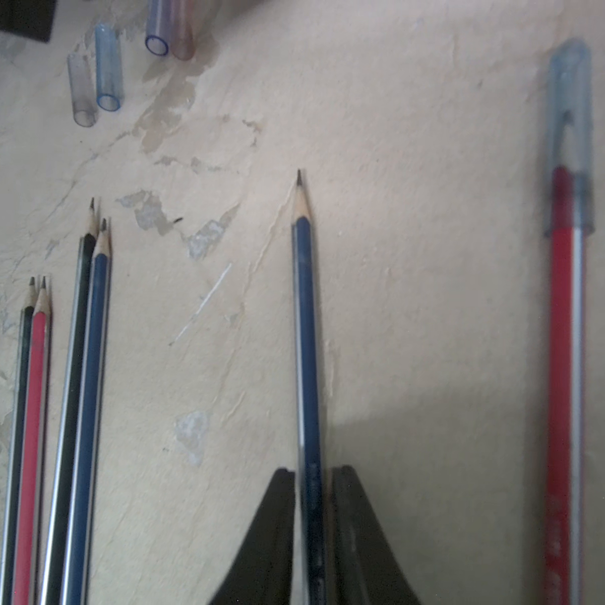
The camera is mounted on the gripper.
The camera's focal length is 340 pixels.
Along where the gripper points, the separation between its tips and the blue pencil at (308,394) is 1.9 cm.
Relative to the gripper, the red pencil at (25,549) is on the left.
Before approaching the blue pencil at (308,394), the arm must first move 0.3 cm left and 1.7 cm up.
The TCP, moving up or down in the tool frame to center on the red pencil at (25,549), needs to go 6.4 cm down.
